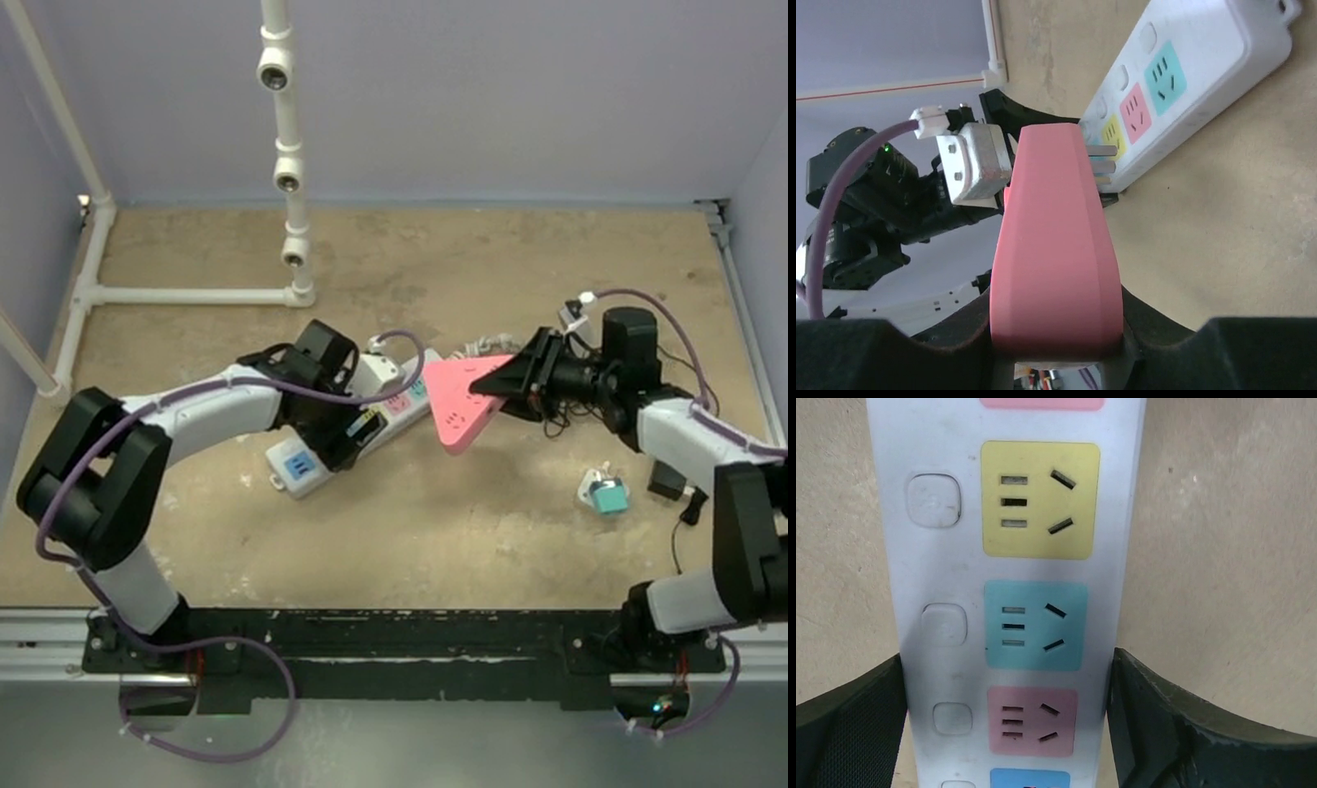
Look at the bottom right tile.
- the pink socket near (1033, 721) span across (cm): 3
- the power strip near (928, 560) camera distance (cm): 11
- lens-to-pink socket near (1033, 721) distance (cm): 12
